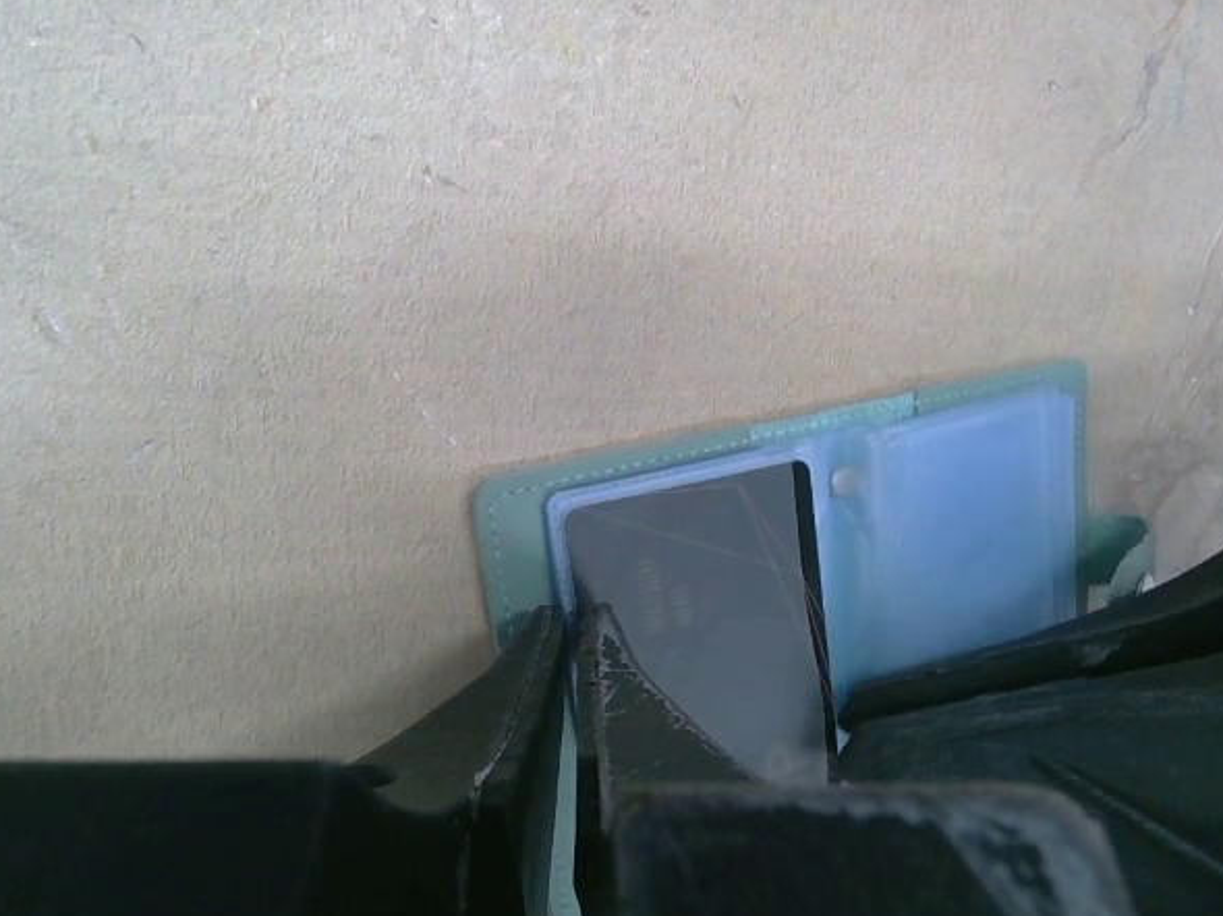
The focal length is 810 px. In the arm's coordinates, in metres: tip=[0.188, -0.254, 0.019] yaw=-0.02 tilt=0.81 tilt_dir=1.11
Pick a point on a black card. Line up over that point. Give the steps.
Black card: at (703, 568)
Where the gripper would land: (558, 614)
Error right in the image ≈ 0.030 m
Error up in the image ≈ 0.007 m
Image right, in the arm's axes = (cos(yaw), sin(yaw)) = (cos(-0.02), sin(-0.02)) = (1.000, -0.020)
Image up, in the arm's axes = (-sin(yaw), cos(yaw)) = (0.020, 1.000)
Move = error right × image right + error up × image up = 0.030 × (1.000, -0.020) + 0.007 × (0.020, 1.000) = (0.030, 0.006) m
Target = tip + move = (0.188, -0.254) + (0.030, 0.006) = (0.218, -0.248) m
Distance to move = √(0.030² + 0.006²) = 0.031 m
Lined up before the move (within 0.02 m)? 0.031 ≥ 0.02, so no
